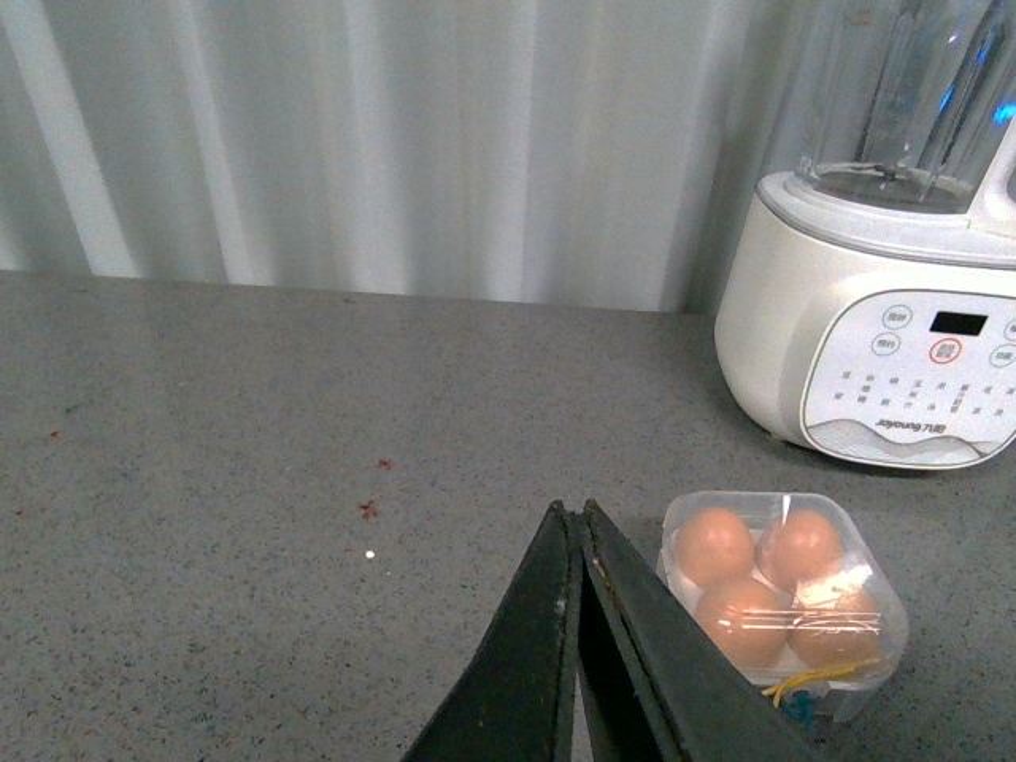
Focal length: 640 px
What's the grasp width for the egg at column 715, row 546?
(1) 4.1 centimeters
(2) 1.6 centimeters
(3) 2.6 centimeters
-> (1)
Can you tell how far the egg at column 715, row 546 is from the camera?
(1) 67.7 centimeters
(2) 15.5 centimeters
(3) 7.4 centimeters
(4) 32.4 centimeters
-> (4)
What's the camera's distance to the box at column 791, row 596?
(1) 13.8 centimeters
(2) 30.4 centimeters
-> (2)
